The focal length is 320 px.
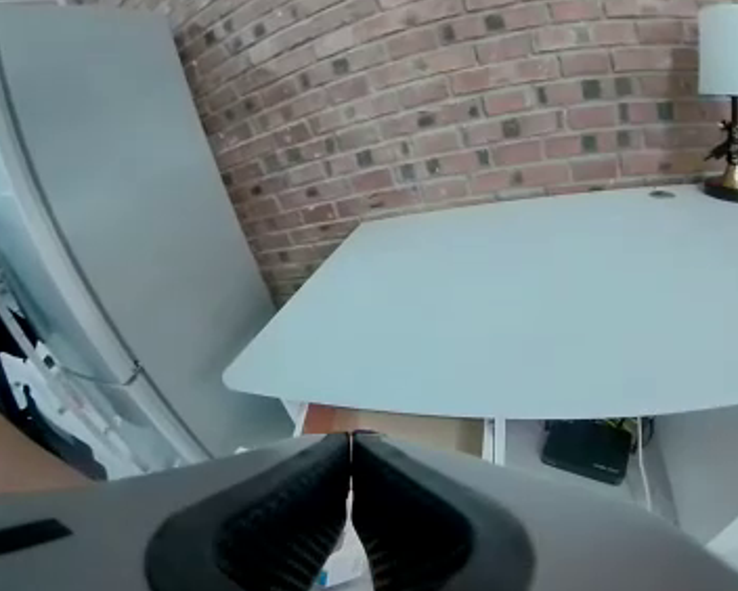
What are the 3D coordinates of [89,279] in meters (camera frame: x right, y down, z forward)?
(-0.547, -0.021, 0.493)

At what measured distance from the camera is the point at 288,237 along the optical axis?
97.5cm

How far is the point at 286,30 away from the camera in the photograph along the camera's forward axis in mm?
622

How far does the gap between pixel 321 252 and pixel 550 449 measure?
0.930 m

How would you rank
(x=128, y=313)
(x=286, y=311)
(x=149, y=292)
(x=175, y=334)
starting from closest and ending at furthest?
1. (x=286, y=311)
2. (x=128, y=313)
3. (x=149, y=292)
4. (x=175, y=334)

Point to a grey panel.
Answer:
(103,191)

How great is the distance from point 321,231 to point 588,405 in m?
0.814

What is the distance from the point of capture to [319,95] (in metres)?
0.703

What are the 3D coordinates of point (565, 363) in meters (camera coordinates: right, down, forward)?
(0.198, 0.071, 0.292)

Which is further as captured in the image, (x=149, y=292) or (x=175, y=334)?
(x=175, y=334)

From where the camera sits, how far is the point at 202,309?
0.773 meters

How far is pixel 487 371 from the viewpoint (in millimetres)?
313

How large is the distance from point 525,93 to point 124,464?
1960 millimetres

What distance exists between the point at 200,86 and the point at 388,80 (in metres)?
0.577

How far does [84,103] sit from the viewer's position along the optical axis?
0.445m

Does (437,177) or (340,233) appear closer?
(437,177)

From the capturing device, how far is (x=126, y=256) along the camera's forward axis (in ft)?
1.876

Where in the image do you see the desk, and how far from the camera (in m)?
(604, 294), 0.362 m

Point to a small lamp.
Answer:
(730, 84)

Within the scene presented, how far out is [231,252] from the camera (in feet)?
2.894
